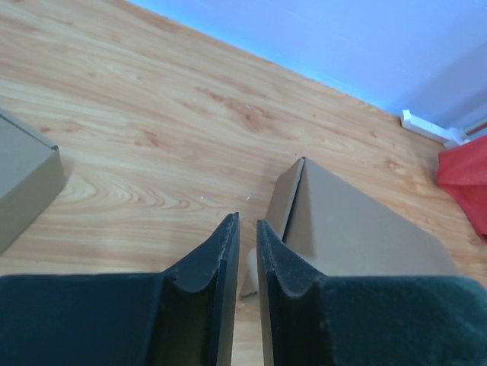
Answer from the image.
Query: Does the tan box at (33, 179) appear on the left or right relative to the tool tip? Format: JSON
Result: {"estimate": "left"}
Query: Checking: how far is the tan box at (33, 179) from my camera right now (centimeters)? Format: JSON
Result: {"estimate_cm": 24.6}
